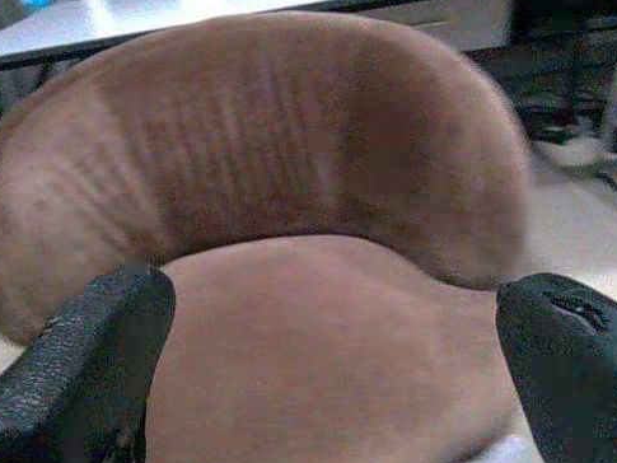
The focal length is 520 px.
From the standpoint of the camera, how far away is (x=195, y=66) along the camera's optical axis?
2.870 feet

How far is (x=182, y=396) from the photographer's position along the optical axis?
63.4cm

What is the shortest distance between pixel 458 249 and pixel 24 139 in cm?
67.1

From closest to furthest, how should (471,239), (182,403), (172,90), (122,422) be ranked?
1. (122,422)
2. (182,403)
3. (471,239)
4. (172,90)

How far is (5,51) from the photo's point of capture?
103.1cm

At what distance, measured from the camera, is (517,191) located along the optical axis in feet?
2.233

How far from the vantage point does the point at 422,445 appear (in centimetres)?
57.5

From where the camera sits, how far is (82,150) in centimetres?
82.3

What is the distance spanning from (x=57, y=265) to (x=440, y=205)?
1.884ft

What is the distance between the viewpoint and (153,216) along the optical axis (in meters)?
0.894

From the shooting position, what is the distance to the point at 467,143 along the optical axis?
0.704 metres

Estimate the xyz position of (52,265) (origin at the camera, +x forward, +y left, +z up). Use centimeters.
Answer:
(76.4, 38.6, -5.1)

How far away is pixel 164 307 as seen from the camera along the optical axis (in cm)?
9.5

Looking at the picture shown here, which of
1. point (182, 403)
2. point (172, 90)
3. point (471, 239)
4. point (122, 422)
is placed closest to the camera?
point (122, 422)

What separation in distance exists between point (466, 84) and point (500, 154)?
0.389ft

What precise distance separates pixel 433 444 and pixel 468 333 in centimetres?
17.2

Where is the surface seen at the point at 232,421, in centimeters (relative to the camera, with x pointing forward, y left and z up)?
(60.0, 9.0, -22.5)

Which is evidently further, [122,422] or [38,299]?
[38,299]

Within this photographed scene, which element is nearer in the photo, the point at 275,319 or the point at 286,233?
the point at 275,319

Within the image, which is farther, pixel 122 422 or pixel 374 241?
pixel 374 241

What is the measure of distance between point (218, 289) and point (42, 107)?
0.406 metres

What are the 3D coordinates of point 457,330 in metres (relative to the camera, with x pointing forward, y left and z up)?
(0.698, -0.200, -0.133)

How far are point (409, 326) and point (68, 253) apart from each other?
52.3 centimetres
